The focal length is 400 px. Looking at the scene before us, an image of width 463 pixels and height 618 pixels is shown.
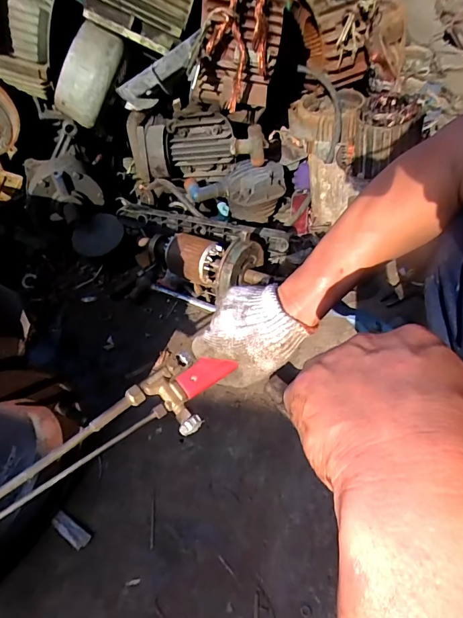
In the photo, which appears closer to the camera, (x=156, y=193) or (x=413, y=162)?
(x=413, y=162)

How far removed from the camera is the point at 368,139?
2.540 feet

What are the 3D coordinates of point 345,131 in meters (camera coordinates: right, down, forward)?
(0.303, -0.468, 1.048)

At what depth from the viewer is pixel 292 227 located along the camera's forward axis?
3.400ft

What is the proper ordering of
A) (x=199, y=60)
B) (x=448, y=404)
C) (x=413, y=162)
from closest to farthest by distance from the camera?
(x=448, y=404)
(x=413, y=162)
(x=199, y=60)

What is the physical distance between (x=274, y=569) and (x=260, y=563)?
2.2 centimetres

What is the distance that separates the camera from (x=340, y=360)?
0.20 metres

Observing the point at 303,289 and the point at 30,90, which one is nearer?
the point at 303,289

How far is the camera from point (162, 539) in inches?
24.49

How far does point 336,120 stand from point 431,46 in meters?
1.08

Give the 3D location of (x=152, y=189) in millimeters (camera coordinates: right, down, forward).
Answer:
(-207, -315, 1042)

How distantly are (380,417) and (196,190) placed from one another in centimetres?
84.4

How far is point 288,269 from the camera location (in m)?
0.94

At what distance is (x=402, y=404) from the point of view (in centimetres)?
16.2

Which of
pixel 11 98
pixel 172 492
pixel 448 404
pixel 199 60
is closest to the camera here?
pixel 448 404

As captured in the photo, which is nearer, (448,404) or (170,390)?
(448,404)

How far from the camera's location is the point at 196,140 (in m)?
0.97

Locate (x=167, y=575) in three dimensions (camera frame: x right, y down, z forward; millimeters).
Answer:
(-96, 397, 591)

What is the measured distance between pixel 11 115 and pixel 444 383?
1113 millimetres

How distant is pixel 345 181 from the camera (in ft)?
2.75

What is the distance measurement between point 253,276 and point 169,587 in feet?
1.82

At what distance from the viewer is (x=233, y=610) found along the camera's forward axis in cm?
56.4

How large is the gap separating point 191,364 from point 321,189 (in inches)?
26.58
